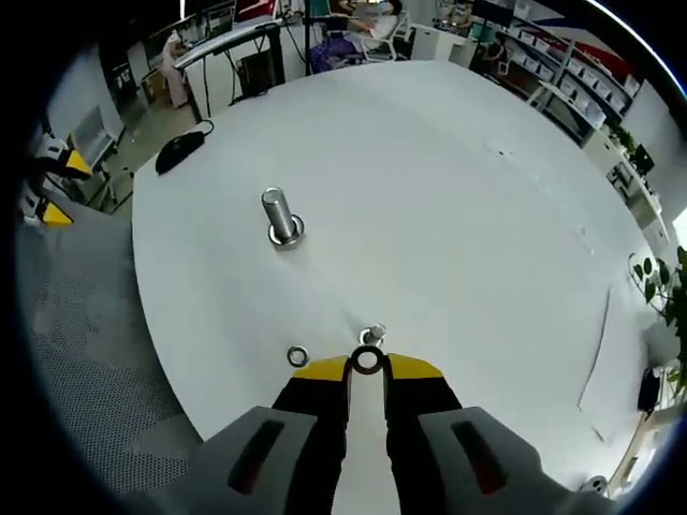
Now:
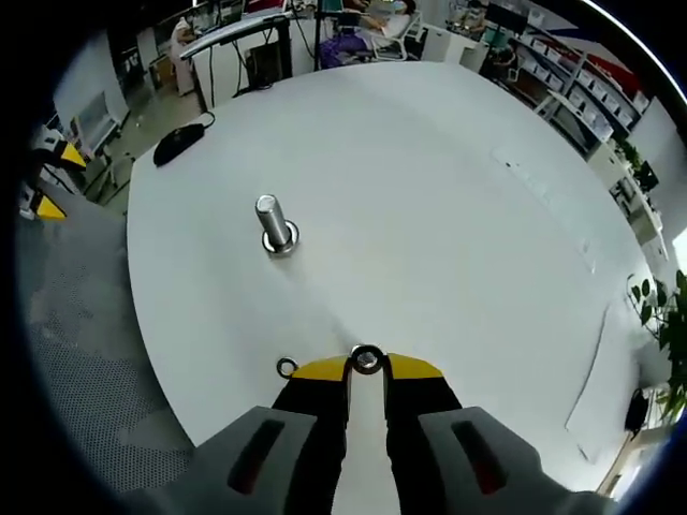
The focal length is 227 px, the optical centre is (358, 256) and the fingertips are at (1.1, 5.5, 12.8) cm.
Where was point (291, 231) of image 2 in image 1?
[296, 224]
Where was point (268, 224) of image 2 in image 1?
[274, 216]
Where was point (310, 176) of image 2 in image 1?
[311, 174]
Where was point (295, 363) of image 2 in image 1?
[305, 352]
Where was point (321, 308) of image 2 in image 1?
[328, 299]
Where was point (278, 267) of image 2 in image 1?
[284, 260]
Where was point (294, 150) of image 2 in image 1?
[293, 151]
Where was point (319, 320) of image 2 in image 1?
[327, 310]
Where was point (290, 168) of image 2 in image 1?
[291, 168]
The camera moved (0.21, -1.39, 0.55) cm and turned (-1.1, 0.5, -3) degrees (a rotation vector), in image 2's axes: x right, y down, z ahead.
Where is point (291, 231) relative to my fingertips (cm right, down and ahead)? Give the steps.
Same point in image 1: (296, 224)
Lens distortion: small
Without the rotation = (296, 224) rotated by (1.1, -0.5, 3) degrees = (296, 216)
Disparity in y = 216 - 231 = -15 px
Pixels from centre = 216 - 256 = -40 px
Depth = (focal length · move down - pixels from centre · move ahead) / disparity = (227 · (-1.39) - (-40) · 0.55) / (-15) = (-315.53 - (-22)) / (-15) = -293.53 / (-15) = 19.6 cm
Right of the camera ≈ -6.0 cm
Down from the camera ≈ -2.3 cm
Offset = (right, down, depth) - fingertips = (-6.0, -2.3, 19.6) - (1.1, 5.5, 12.8) = (-7.1, -7.8, 6.8) cm
Between the fingers? no
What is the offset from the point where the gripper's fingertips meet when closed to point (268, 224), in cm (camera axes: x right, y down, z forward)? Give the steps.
Same point in image 1: (274, 216)
Lens distortion: small
Without the rotation = (274, 216) rotated by (1.1, -0.5, 3) degrees = (274, 207)
Disparity in y = 207 - 224 = -17 px
Pixels from centre = 207 - 256 = -49 px
Depth = (focal length · move down - pixels from centre · move ahead) / disparity = (227 · (-1.39) - (-49) · 0.55) / (-17) = (-315.53 - (-26.95)) / (-17) = -288.58 / (-17) = 17.0 cm
Right of the camera ≈ -7.2 cm
Down from the camera ≈ -2.5 cm
Offset = (right, down, depth) - fingertips = (-7.2, -2.5, 17.0) - (1.1, 5.5, 12.8) = (-8.3, -8.0, 4.2) cm
Between the fingers? no
